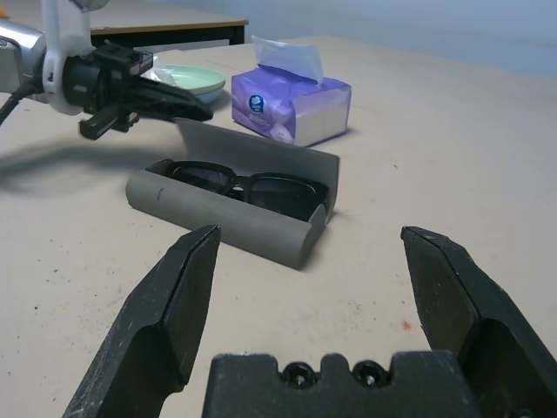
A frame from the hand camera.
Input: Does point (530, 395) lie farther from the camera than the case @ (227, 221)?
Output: no
